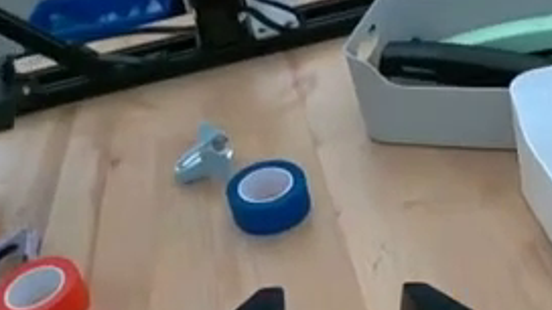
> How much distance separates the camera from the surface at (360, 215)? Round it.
0.48 metres
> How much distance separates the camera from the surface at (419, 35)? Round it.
0.60 metres
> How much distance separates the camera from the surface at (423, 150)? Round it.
0.53 metres
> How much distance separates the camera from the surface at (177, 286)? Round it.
0.45 metres
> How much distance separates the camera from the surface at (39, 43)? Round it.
0.71 metres
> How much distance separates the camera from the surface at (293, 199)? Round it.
0.47 metres
